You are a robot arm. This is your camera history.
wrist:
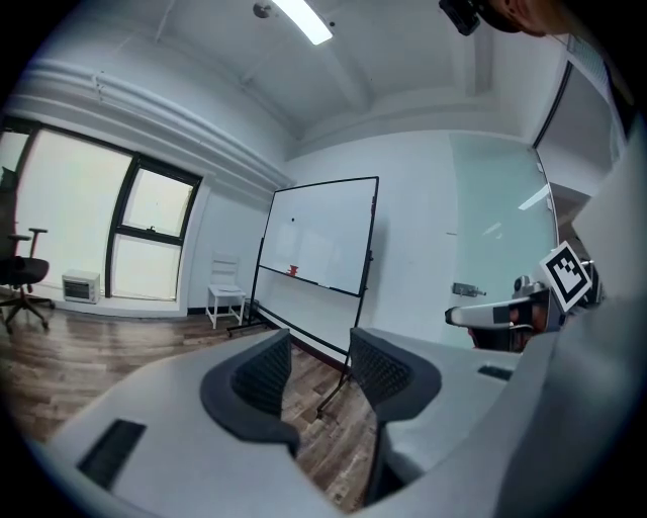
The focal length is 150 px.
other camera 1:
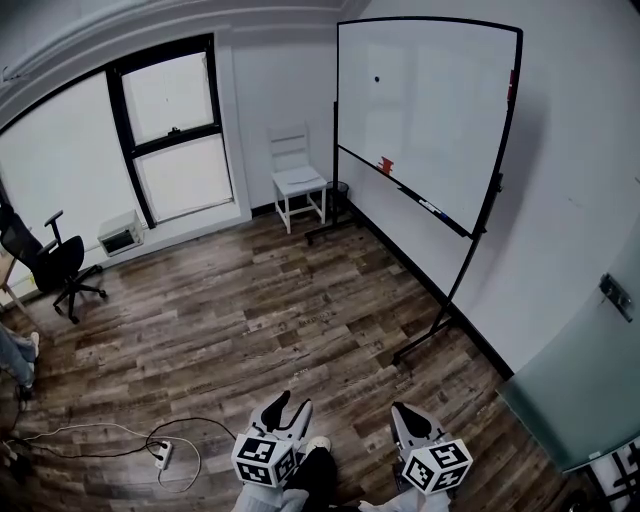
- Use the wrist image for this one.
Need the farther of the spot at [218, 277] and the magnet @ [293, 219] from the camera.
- the spot at [218, 277]
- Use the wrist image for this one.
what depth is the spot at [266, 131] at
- about 1.91 m
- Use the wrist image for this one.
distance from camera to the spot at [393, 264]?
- about 1.22 m
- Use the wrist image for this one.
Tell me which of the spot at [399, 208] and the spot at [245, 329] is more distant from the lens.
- the spot at [245, 329]
